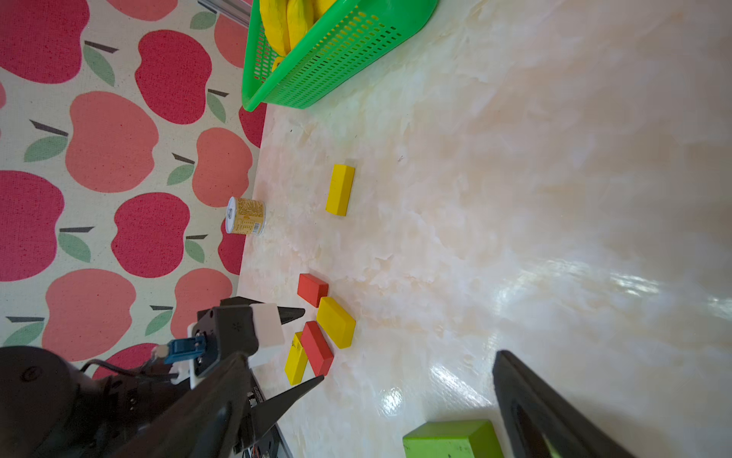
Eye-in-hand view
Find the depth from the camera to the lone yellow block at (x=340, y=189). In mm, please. Close to 330 mm.
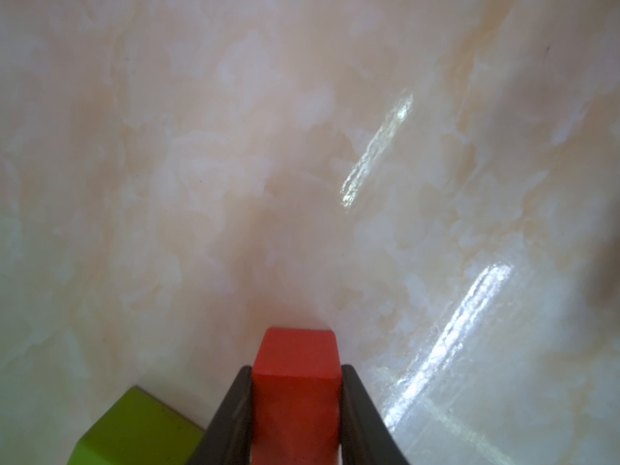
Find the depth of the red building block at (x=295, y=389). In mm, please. Close to 82 mm.
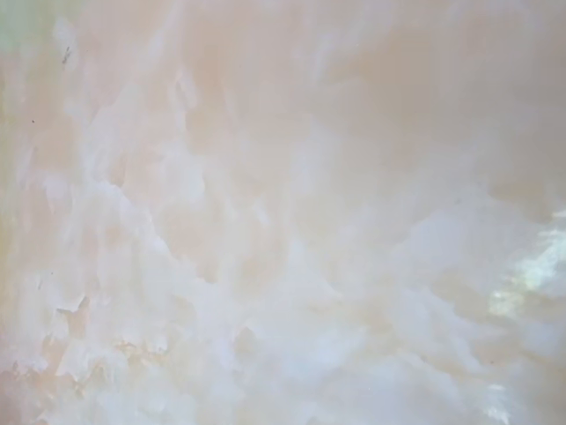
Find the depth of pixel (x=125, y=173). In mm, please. Close to 212 mm.
